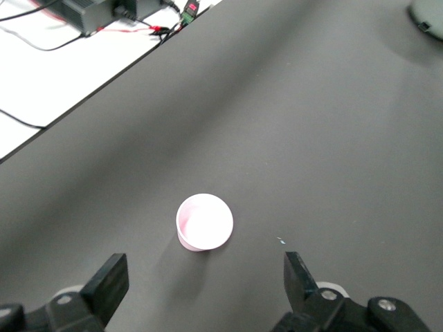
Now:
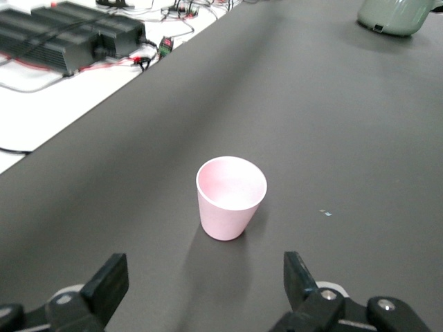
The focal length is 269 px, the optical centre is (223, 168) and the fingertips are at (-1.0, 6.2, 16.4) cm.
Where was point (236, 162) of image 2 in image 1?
[210, 200]
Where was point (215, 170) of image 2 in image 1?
[192, 209]
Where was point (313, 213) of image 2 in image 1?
[272, 239]
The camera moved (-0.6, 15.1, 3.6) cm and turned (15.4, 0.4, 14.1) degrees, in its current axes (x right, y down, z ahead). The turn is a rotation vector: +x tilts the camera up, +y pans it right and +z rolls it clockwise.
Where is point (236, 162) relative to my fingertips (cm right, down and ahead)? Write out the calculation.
Same point in image 1: (210, 200)
Lens distortion: small
Without the rotation = (210, 200) rotated by (-15.4, -0.4, -14.1) degrees = (225, 280)
Shift in y = 280 - 162 = 118 px
Pixels from centre = 280 - 168 = 112 px
Depth = (focal length · move down - pixels from centre · move ahead) / shift = (269 · 15.1 - 112 · 3.6) / 118 = (4061.9 - 403.2) / 118 = 3658.7 / 118 = 31.0 cm
Right of the camera = (x - centre x) · depth / focal length = (236 - 223) · 31.0 / 269 = 1.5 cm
Down from the camera = (y - centre y) · depth / focal length = (162 - 168) · 31.0 / 269 = -0.7 cm
From the fingertips = (right, down, depth) - fingertips = (1.5, -0.7, 31.0) - (-1.0, 6.2, 16.4) = (2.5, -6.9, 14.6) cm
Between the fingers? no
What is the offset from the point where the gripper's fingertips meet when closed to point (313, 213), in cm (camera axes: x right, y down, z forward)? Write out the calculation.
Same point in image 1: (272, 239)
Lens distortion: small
Without the rotation = (272, 239) rotated by (-15.4, -0.4, -14.1) degrees = (302, 307)
Shift in y = 307 - 213 = 94 px
Pixels from centre = 307 - 168 = 139 px
Depth = (focal length · move down - pixels from centre · move ahead) / shift = (269 · 15.1 - 139 · 3.6) / 94 = (4061.9 - 500.4) / 94 = 3561.5 / 94 = 37.9 cm
Right of the camera = (x - centre x) · depth / focal length = (313 - 223) · 37.9 / 269 = 12.7 cm
Down from the camera = (y - centre y) · depth / focal length = (213 - 168) · 37.9 / 269 = 6.3 cm
From the fingertips = (right, down, depth) - fingertips = (12.7, 6.3, 37.9) - (-1.0, 6.2, 16.4) = (13.7, 0.1, 21.5) cm
Between the fingers? no
